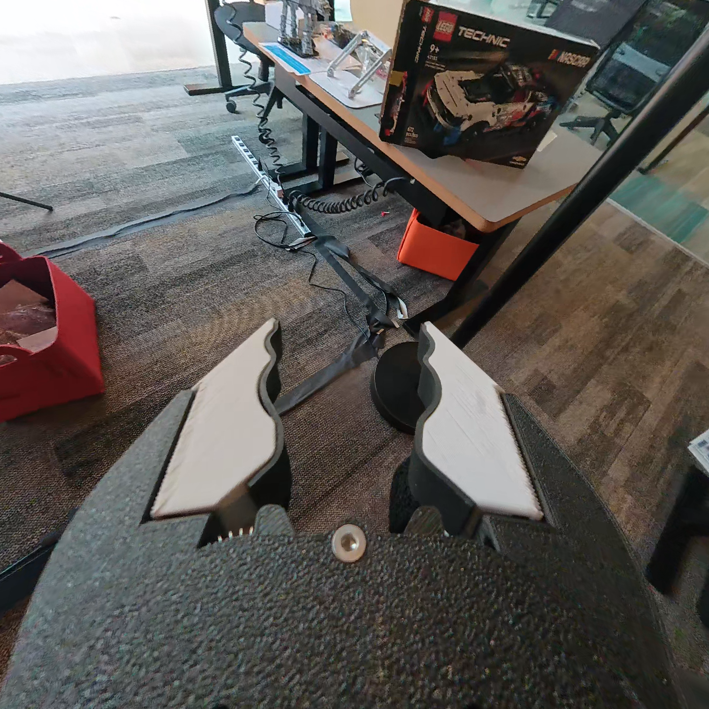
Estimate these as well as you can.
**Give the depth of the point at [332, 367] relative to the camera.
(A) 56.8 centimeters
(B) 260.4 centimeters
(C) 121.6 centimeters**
C

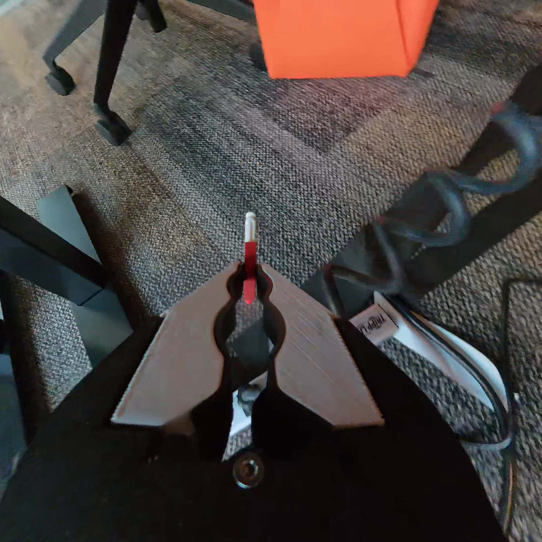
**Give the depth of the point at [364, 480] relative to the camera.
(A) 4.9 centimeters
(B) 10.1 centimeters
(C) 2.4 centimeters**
A

